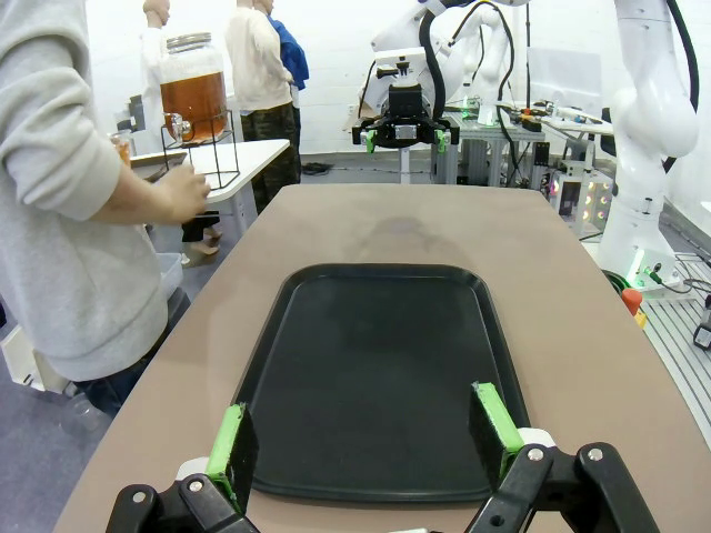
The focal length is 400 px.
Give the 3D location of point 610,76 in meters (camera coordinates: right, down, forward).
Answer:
(2.354, -2.064, 2.966)

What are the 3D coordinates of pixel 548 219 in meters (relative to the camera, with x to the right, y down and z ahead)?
(0.345, -0.134, 0.700)

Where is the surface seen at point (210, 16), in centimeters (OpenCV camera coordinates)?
(-142.3, -250.0, 285.9)

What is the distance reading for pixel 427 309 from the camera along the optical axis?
48.1cm

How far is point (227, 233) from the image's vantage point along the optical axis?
2.598m

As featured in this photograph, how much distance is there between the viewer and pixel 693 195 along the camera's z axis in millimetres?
2260

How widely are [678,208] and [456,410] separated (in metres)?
3.494

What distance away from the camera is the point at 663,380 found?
35.9cm

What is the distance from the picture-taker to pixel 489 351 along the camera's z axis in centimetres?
41.7

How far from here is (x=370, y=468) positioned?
1.006 feet

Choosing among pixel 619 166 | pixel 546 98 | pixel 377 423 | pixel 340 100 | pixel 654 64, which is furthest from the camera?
pixel 340 100

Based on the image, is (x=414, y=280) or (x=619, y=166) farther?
(x=619, y=166)

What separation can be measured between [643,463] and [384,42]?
703mm

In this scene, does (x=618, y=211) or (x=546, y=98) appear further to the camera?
(x=546, y=98)

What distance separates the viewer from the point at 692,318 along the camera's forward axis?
2.012ft

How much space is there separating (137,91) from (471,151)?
126.10 inches

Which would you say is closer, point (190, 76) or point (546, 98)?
point (190, 76)

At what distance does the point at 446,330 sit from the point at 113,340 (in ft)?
1.453

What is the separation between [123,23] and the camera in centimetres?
275.6

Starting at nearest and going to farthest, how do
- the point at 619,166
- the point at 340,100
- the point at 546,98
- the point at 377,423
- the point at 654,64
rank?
the point at 377,423 → the point at 654,64 → the point at 619,166 → the point at 546,98 → the point at 340,100

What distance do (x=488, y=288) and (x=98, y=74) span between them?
4422 millimetres

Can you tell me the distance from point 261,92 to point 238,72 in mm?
195

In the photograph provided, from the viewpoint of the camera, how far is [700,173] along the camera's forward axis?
212.3cm
